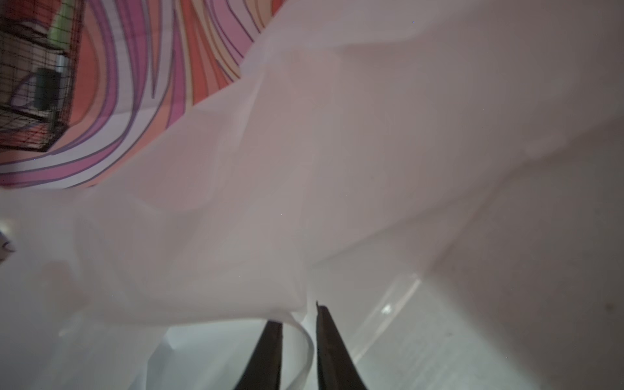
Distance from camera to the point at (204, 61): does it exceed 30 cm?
yes
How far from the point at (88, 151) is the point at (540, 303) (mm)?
about 603 mm
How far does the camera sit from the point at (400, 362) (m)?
about 0.133 m
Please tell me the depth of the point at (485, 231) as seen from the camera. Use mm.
about 112 mm
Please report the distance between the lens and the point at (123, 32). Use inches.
about 14.6 in
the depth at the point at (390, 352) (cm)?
about 13.8 cm
